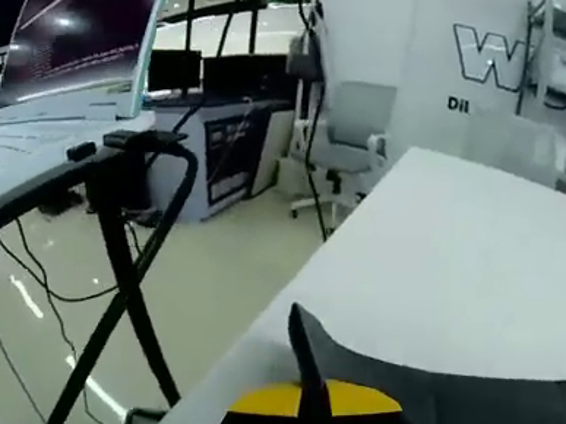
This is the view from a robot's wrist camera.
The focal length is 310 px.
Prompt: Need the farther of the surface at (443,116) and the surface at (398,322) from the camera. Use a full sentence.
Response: For the surface at (443,116) versus the surface at (398,322), the deeper object is the surface at (443,116).

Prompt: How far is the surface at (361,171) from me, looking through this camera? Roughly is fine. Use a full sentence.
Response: The range from the camera to the surface at (361,171) is 1.8 m.

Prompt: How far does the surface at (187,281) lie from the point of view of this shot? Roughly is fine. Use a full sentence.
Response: The z-distance from the camera to the surface at (187,281) is 1.4 m.

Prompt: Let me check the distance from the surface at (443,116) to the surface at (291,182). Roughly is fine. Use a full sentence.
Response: The straight-line distance between the surface at (443,116) and the surface at (291,182) is 1.3 m.

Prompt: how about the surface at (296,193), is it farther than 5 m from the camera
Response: no

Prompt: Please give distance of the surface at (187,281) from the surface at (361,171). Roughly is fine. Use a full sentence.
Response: The 3D distance between the surface at (187,281) and the surface at (361,171) comes to 1.2 m.

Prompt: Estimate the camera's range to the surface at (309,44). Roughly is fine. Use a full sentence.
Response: In this image, the depth of the surface at (309,44) is roughly 2.1 m.

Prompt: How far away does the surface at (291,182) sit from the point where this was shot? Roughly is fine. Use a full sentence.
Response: From the lens, the surface at (291,182) is about 2.4 m away.

